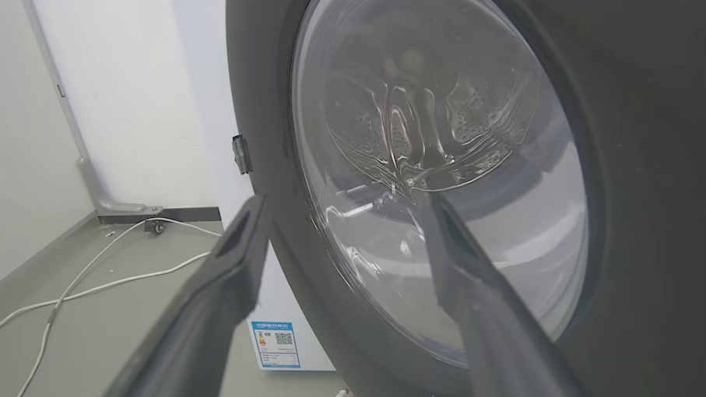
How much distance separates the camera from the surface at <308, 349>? Around 652 mm.
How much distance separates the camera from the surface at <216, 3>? Around 408 mm.
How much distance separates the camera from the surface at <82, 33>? Around 993 mm.
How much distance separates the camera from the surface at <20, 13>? Around 938 mm.
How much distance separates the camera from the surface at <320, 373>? Around 703 mm.
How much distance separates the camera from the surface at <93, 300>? Around 951 mm.
